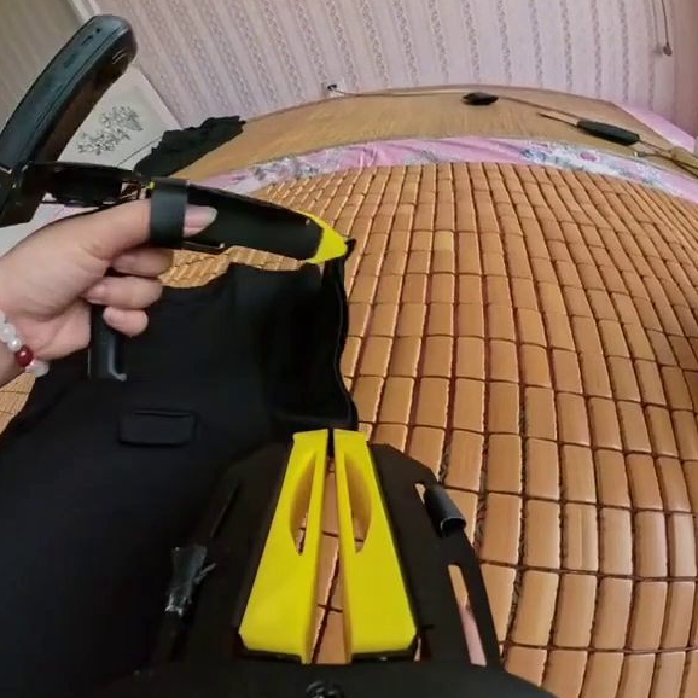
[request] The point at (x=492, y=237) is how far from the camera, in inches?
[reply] About 14.0 inches.
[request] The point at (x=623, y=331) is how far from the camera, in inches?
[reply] About 9.6 inches.
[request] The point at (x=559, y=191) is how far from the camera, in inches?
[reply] About 16.7 inches.
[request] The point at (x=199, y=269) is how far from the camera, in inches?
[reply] About 18.2 inches.
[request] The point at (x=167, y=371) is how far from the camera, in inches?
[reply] About 12.5 inches.
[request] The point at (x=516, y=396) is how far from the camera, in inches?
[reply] About 8.7 inches.
